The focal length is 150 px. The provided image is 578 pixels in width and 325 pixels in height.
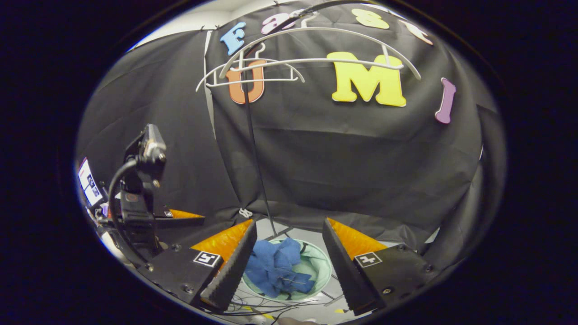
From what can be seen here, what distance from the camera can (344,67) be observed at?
0.440m

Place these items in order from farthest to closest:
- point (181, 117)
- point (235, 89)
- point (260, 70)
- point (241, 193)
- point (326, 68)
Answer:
point (241, 193) > point (181, 117) > point (235, 89) > point (260, 70) > point (326, 68)

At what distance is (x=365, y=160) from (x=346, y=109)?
29.3cm

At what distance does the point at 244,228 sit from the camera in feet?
0.437

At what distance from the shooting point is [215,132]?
809mm

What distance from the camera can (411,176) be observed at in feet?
1.909

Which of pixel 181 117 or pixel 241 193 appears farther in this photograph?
pixel 241 193

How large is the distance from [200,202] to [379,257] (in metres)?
1.277

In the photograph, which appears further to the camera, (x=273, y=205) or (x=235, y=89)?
(x=273, y=205)

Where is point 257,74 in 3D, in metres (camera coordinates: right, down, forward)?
(-0.163, -0.517, 0.570)

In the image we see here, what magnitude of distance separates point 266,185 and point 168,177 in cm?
74.0

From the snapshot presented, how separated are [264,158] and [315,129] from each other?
345 mm

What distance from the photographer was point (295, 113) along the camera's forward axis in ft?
2.086

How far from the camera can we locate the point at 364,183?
714mm

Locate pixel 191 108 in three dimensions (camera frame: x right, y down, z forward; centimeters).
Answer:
(-66.5, -44.3, 72.7)

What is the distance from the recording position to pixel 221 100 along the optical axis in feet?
2.230

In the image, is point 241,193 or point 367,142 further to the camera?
point 241,193

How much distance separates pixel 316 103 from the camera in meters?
0.581

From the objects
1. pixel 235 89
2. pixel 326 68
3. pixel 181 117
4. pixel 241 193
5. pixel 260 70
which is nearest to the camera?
pixel 326 68

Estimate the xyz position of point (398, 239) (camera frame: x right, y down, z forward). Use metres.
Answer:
(0.807, 0.621, 0.703)

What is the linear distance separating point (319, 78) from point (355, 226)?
1.096 meters

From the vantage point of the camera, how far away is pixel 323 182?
2.594ft

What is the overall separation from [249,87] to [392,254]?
816mm
